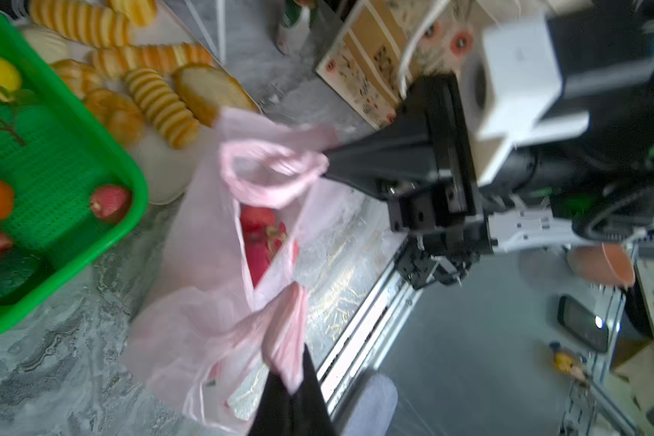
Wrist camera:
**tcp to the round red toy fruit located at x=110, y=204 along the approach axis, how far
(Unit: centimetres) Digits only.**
27

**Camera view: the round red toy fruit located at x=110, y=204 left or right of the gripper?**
left

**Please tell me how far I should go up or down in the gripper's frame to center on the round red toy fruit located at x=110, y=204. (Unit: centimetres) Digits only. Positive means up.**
-7

